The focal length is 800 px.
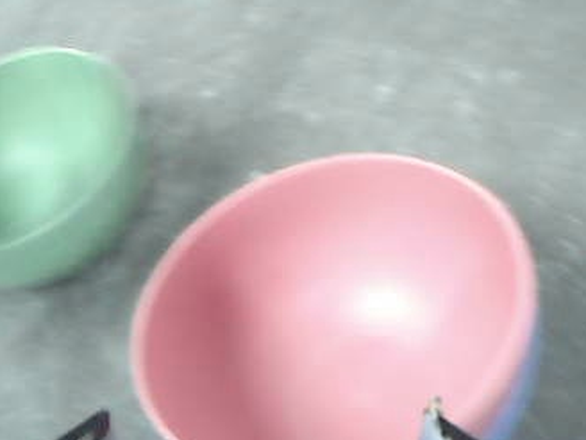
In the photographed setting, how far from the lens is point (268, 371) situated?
14.06 inches

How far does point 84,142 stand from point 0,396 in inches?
6.61

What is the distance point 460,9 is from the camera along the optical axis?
500 mm

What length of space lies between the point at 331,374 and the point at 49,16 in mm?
408

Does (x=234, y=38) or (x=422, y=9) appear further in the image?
(x=234, y=38)

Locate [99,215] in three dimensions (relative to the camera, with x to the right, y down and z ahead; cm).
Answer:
(-10.0, -0.2, 41.5)

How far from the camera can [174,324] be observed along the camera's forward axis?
327mm

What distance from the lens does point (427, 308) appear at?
0.36 m

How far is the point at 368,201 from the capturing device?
34.8 cm

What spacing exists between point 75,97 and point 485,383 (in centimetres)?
32.3

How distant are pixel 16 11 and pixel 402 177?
17.04 inches

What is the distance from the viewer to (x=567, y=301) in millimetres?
363

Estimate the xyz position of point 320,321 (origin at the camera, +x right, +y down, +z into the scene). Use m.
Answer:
(0.013, 0.047, 0.368)

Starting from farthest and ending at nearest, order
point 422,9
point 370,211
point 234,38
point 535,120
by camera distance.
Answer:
1. point 234,38
2. point 422,9
3. point 535,120
4. point 370,211

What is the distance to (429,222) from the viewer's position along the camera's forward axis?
13.48 inches

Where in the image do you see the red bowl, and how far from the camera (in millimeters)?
[343,315], 369 millimeters

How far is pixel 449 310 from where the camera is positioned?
0.35m

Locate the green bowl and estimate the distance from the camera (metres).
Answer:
(31, 163), 0.511 metres

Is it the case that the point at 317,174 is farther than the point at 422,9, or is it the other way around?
the point at 422,9
